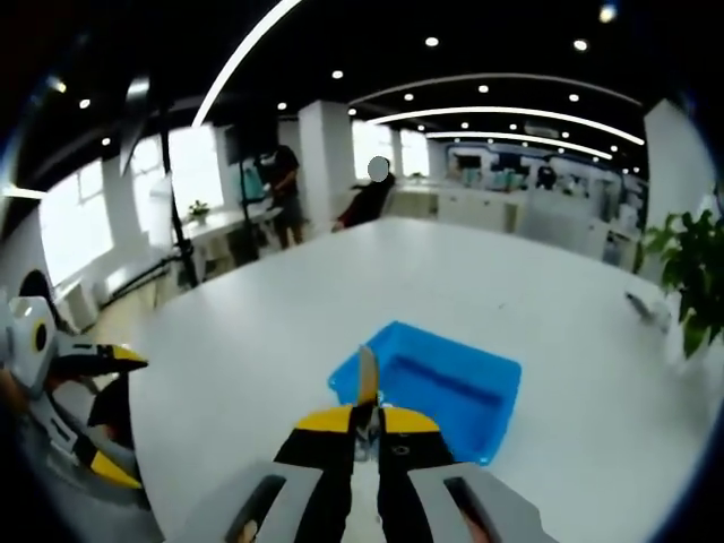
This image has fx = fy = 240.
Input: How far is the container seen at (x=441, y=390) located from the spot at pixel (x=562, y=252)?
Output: ~76.8 cm
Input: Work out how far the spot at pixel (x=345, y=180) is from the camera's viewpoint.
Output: It's about 379.8 cm away.
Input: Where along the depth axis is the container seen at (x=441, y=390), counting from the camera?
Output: I'd say 25.4 cm.
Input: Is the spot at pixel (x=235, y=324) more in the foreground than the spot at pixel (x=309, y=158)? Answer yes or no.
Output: Yes.
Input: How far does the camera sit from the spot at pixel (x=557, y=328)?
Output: Somewhere near 32.0 cm.
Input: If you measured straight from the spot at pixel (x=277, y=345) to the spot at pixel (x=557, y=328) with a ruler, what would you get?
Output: The distance is about 47.7 cm.
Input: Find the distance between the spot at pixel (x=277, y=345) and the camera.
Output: About 35.3 cm from the camera.
